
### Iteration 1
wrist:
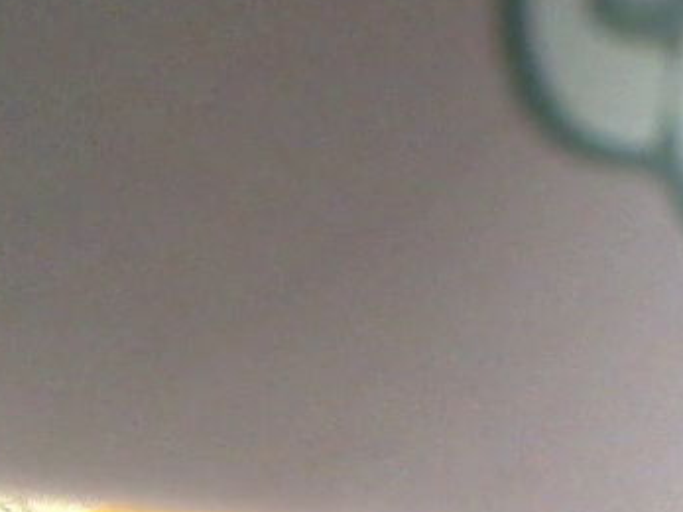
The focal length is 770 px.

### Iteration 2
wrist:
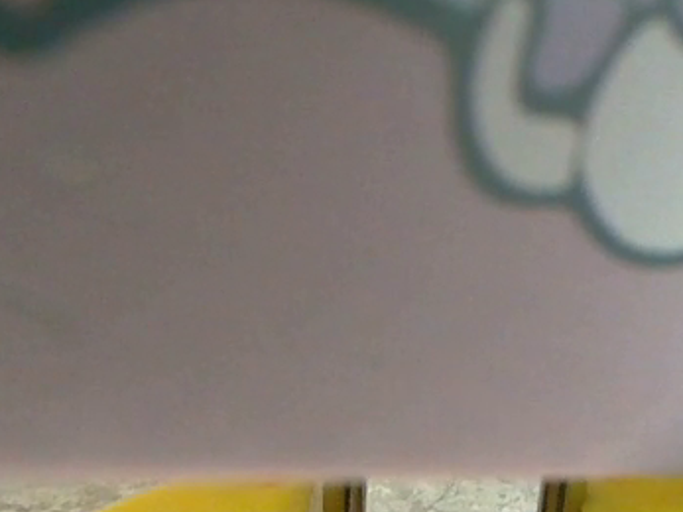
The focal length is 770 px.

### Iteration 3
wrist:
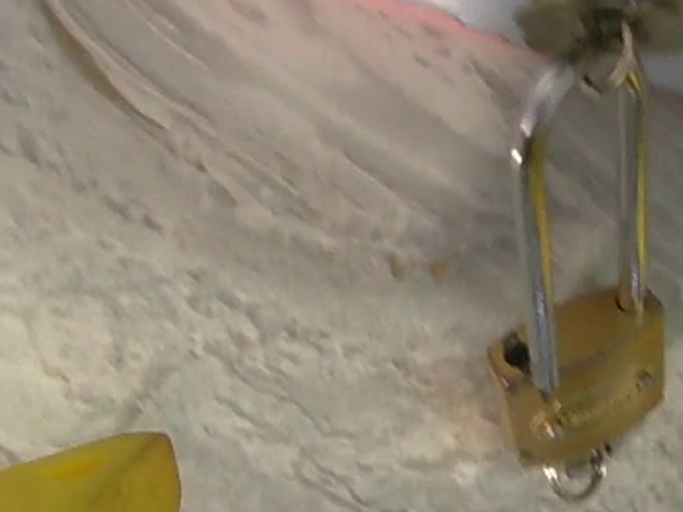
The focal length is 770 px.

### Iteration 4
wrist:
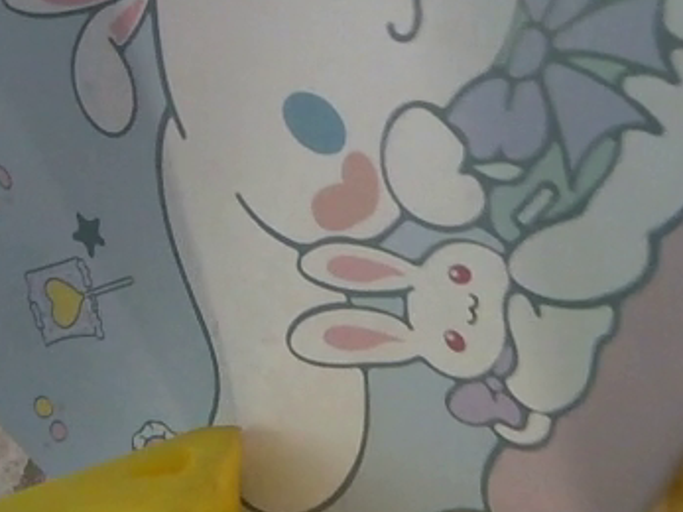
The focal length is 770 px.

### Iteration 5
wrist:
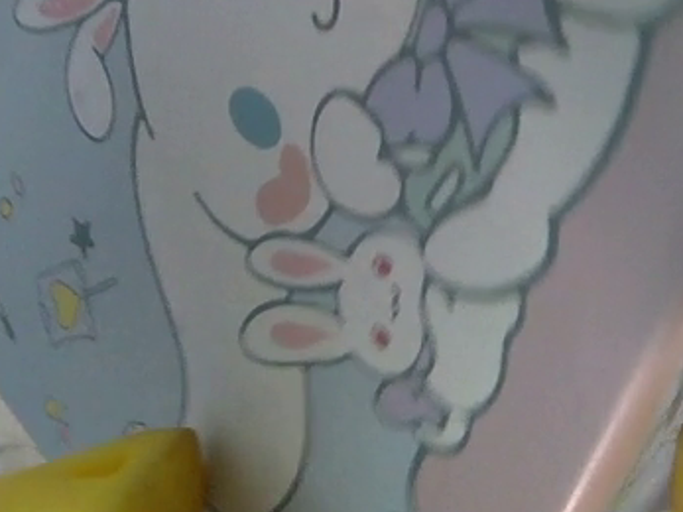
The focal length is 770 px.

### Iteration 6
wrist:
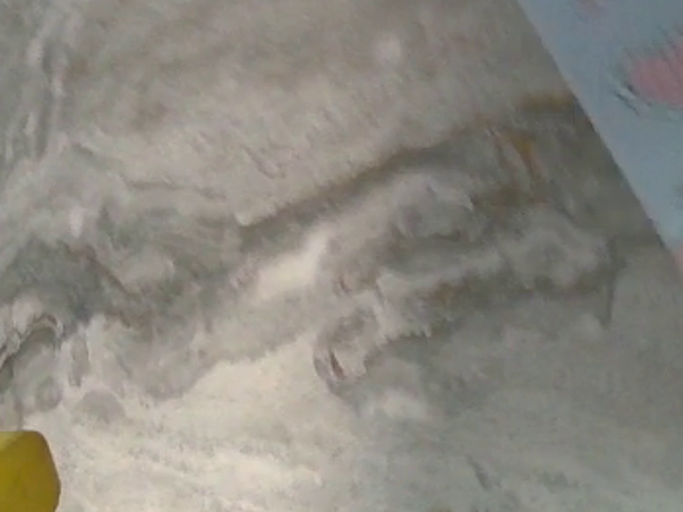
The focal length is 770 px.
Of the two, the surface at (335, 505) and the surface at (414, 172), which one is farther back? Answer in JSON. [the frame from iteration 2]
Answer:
{"estimate": "surface at (335, 505)"}
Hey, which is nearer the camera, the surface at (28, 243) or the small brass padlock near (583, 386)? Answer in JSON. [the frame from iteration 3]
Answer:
{"estimate": "surface at (28, 243)"}
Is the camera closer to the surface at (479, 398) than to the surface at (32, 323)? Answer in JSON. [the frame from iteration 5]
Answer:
{"estimate": true}
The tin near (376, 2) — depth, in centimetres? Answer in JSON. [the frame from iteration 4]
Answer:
{"estimate_cm": 8.0}
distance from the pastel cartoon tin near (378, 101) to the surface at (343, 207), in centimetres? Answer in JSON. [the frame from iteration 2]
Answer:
{"estimate_cm": 0.7}
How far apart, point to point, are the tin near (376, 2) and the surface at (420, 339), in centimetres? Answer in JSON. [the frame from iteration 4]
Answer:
{"estimate_cm": 3.6}
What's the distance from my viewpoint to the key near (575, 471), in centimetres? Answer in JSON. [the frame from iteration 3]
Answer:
{"estimate_cm": 15.1}
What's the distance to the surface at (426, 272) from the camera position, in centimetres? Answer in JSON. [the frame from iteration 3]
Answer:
{"estimate_cm": 13.5}
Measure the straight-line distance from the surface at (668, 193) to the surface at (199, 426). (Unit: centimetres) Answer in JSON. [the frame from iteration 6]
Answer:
{"estimate_cm": 20.9}
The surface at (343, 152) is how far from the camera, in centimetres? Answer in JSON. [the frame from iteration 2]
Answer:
{"estimate_cm": 4.6}
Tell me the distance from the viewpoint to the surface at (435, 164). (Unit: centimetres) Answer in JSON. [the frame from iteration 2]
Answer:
{"estimate_cm": 4.7}
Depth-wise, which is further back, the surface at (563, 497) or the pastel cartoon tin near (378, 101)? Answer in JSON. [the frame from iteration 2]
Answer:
{"estimate": "surface at (563, 497)"}
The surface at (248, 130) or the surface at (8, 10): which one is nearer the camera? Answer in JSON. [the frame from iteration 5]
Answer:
{"estimate": "surface at (248, 130)"}
